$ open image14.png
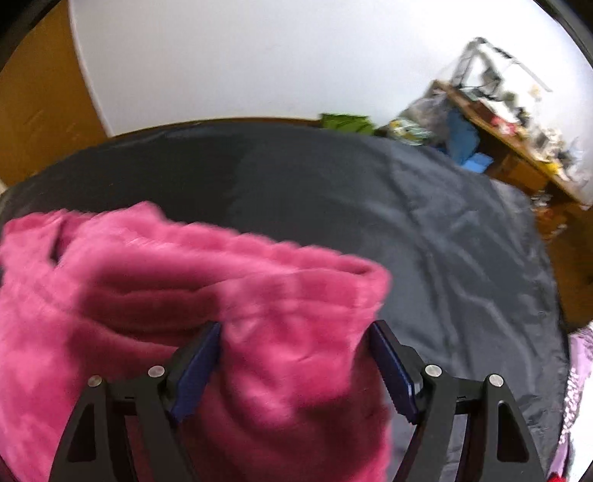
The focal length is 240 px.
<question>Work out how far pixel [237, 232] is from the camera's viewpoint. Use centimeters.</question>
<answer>22.3</answer>
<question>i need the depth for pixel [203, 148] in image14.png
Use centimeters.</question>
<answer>28.7</answer>
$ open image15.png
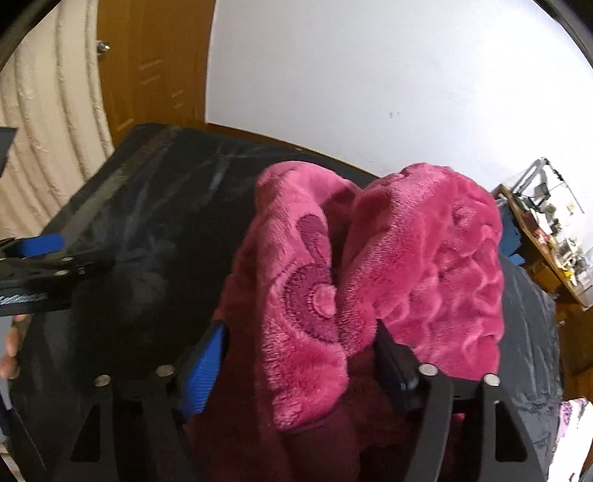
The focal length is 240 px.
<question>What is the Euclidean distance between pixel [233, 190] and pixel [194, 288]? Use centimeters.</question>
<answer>16.6</answer>
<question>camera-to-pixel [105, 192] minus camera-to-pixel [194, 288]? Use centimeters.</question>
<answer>5.4</answer>
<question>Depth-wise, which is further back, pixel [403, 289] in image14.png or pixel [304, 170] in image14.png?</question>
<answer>pixel [304, 170] in image14.png</answer>
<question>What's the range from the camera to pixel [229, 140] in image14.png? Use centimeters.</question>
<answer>29.6</answer>
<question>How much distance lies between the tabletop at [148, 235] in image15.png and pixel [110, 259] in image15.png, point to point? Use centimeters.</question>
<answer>6.3</answer>
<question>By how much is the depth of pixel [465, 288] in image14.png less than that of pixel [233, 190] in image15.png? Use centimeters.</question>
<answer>14.3</answer>
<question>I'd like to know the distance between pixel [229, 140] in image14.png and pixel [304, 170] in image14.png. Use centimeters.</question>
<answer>11.8</answer>
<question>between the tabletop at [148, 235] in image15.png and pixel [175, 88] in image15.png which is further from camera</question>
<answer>pixel [175, 88] in image15.png</answer>
